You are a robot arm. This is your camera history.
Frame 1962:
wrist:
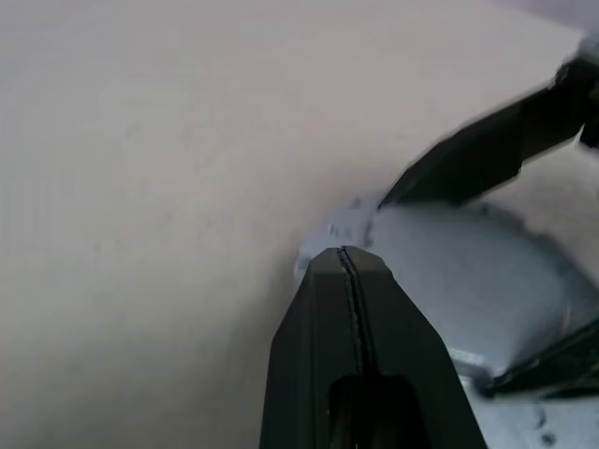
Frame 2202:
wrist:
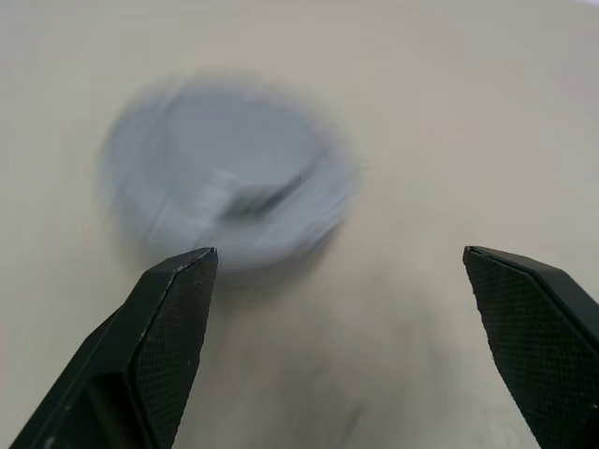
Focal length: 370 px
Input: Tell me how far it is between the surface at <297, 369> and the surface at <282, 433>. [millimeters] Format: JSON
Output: {"answer_mm": 20}
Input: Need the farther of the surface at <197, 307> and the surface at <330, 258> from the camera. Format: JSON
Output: {"answer": "surface at <330, 258>"}
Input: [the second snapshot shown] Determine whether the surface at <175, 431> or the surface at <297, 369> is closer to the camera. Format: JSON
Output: {"answer": "surface at <175, 431>"}
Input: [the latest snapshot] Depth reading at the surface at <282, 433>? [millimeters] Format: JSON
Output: {"answer_mm": 107}
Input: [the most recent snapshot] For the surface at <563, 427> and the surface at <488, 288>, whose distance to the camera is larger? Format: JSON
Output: {"answer": "surface at <488, 288>"}
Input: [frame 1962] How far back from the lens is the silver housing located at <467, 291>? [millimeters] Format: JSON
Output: {"answer_mm": 111}
